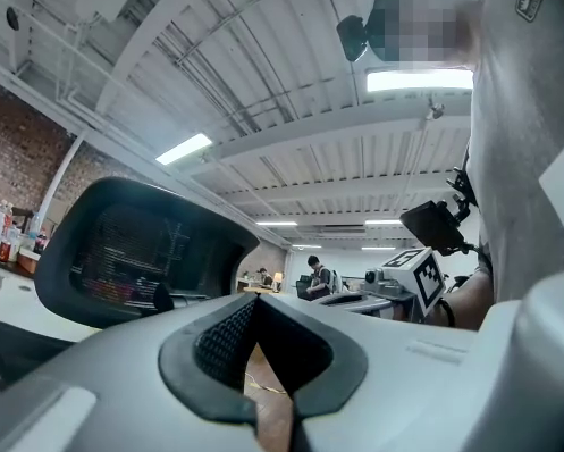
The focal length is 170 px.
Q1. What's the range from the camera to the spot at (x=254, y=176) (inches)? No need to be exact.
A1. 138 in

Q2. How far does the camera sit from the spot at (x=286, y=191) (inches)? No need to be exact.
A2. 149 in

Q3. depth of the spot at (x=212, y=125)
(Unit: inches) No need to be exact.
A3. 85 in

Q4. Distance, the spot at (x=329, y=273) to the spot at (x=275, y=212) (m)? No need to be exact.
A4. 2.26 m

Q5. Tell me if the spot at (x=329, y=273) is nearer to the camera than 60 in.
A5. no

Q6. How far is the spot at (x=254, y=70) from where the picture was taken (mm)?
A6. 1381 mm

